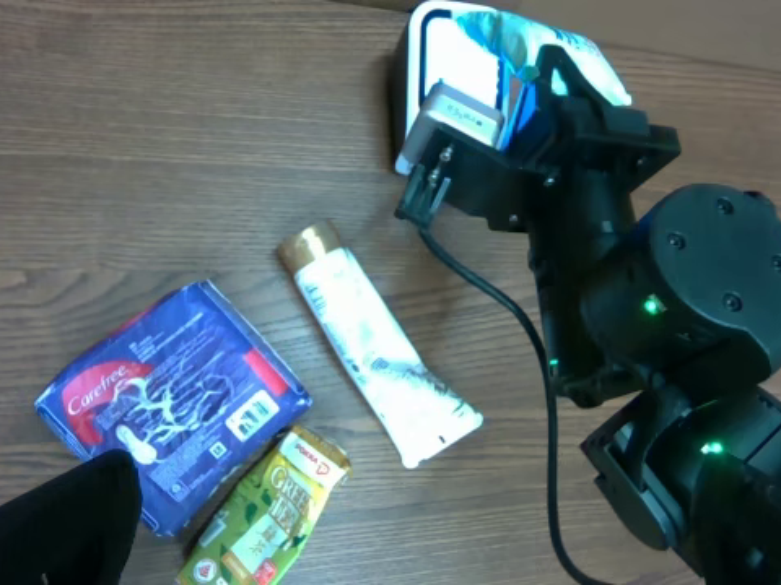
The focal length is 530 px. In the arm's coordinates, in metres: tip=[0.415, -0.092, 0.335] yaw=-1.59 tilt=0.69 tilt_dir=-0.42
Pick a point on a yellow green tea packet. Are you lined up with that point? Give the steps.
Yellow green tea packet: at (254, 537)
Where the gripper would land, going straight down: (276, 407)
Error right in the image ≈ -0.009 m
Error up in the image ≈ -0.088 m
Image right, in the arm's axes = (cos(yaw), sin(yaw)) = (cos(-1.59), sin(-1.59)) = (-0.019, -1.000)
Image up, in the arm's axes = (-sin(yaw), cos(yaw)) = (1.000, -0.019)
Move = error right × image right + error up × image up = -0.009 × (-0.019, -1.000) + (-0.088) × (1.000, -0.019) = (-0.088, 0.011) m
Goal = tip + move = (0.415, -0.092) + (-0.088, 0.011) = (0.327, -0.081) m
Distance to move = √((-0.088)² + 0.011²) = 0.089 m
Lined up (within 0.02 m)? 0.089 ≥ 0.02, so no
